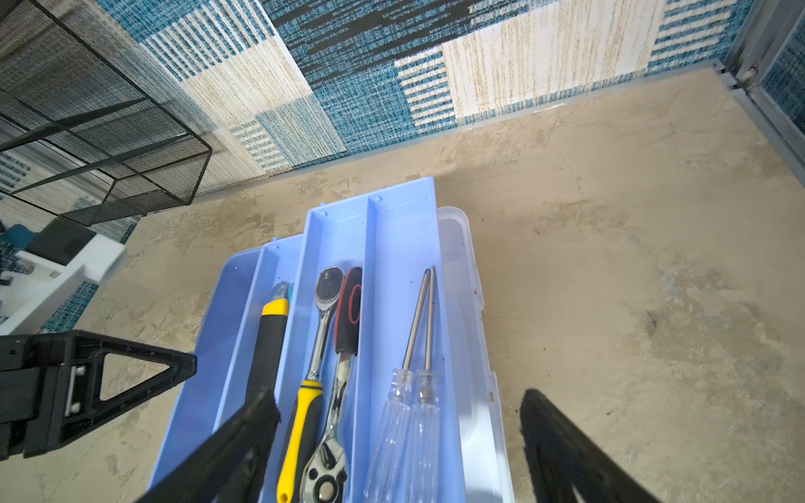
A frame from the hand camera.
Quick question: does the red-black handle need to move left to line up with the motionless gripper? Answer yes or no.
No.

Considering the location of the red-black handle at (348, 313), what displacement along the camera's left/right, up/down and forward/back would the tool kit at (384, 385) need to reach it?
1.1 in to the left, 1.6 in up and 0.7 in forward.

